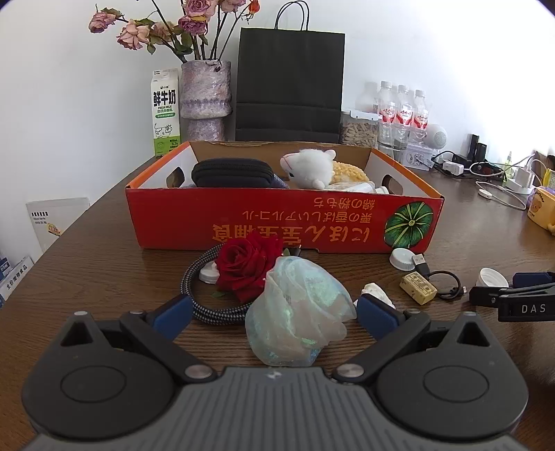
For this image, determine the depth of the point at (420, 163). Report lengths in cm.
The point at (420, 163) sits about 61.1 cm away.
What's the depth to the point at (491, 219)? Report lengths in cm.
That's 36.9 cm.
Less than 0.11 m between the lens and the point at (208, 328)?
no
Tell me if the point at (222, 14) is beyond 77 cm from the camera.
no
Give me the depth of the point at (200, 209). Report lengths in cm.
22.9 cm.
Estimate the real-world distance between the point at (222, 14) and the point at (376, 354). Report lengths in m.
Looks like 0.644 m.
